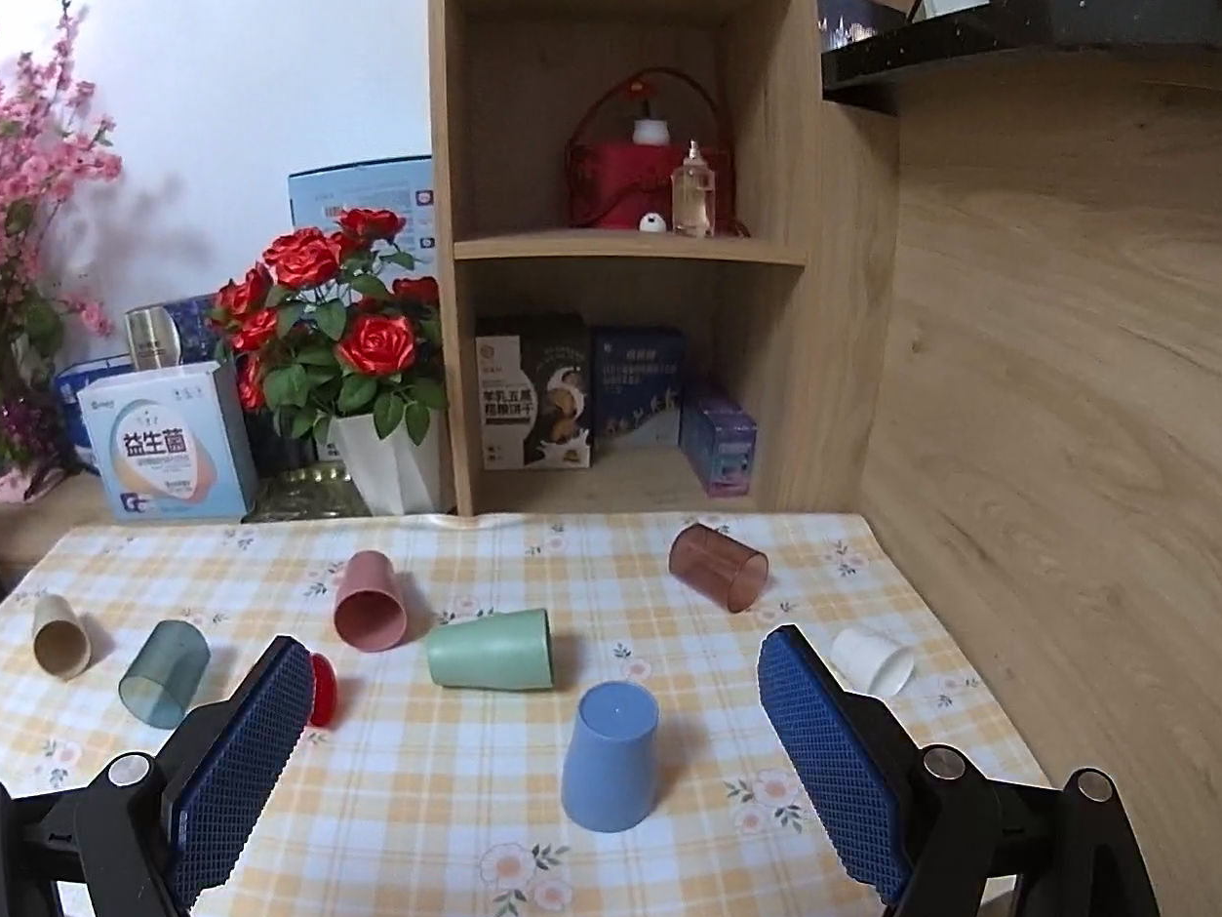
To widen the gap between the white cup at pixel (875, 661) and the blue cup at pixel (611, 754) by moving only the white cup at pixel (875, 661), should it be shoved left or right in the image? right
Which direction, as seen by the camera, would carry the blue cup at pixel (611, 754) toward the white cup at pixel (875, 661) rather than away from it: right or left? right
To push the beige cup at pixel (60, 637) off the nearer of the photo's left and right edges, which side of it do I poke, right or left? right
